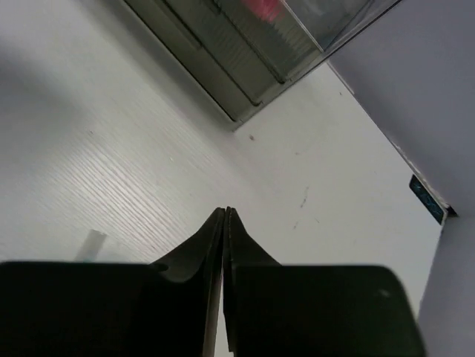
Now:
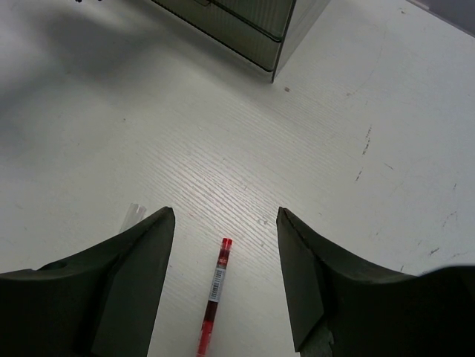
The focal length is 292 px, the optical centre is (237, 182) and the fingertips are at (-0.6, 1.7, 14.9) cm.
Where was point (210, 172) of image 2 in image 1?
[176, 206]
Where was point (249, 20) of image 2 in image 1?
[234, 77]
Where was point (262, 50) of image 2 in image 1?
[234, 102]
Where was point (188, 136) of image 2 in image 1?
[158, 164]
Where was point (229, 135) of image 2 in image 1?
[197, 172]
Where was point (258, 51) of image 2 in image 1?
[230, 102]
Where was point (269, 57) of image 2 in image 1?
[238, 110]
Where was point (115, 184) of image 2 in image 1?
[74, 205]
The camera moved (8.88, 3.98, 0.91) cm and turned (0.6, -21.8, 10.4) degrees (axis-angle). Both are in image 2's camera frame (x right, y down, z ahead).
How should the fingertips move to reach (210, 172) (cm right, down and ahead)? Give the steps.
Same point in image 1: (176, 206)
Lens distortion: small
With the camera's turn undone = (176, 206) rotated by (-0.6, 21.8, -10.4) degrees = (294, 209)
Parallax in x = 294 - 210 = 84 px
Pixels from centre = 294 - 237 = 57 px
Depth = (focal length * move right - pixels from centre * move ahead) / parallax = (292 * 8.88 - 57 * 0.91) / 84 = (2592.96 - 51.87) / 84 = 2541.09 / 84 = 30.3 cm
Right of the camera = (x - centre x) * depth / focal length = (210 - 237) * 30.3 / 292 = -2.8 cm
Down from the camera = (y - centre y) * depth / focal length = (172 - 182) * 30.3 / 292 = -1.0 cm
From the fingertips = (right, down, depth) - fingertips = (-2.8, -1.0, 30.3) - (-0.6, 1.7, 14.9) = (-2.2, -2.7, 15.4) cm
Between the fingers? no
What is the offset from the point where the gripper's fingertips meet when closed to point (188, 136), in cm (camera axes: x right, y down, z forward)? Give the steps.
Same point in image 1: (158, 164)
Lens distortion: small
With the camera's turn undone = (158, 164) rotated by (-0.6, 21.8, -10.4) degrees = (269, 172)
Parallax in x = 269 - 188 = 81 px
Pixels from centre = 269 - 237 = 32 px
Depth = (focal length * move right - pixels from centre * move ahead) / parallax = (292 * 8.88 - 32 * 0.91) / 81 = (2592.96 - 29.12) / 81 = 2563.84 / 81 = 31.7 cm
Right of the camera = (x - centre x) * depth / focal length = (188 - 237) * 31.7 / 292 = -5.3 cm
Down from the camera = (y - centre y) * depth / focal length = (136 - 182) * 31.7 / 292 = -5.0 cm
From the fingertips = (right, down, depth) - fingertips = (-5.3, -5.0, 31.7) - (-0.6, 1.7, 14.9) = (-4.7, -6.7, 16.8) cm
Between the fingers? no
